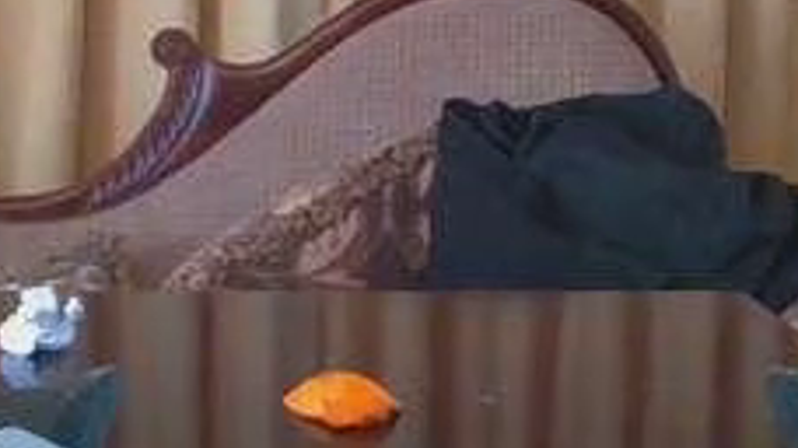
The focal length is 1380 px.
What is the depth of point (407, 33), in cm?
212.9
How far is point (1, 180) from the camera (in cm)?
265.0
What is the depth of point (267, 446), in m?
0.64
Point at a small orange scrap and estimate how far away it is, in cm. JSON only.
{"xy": [330, 400], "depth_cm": 67.4}
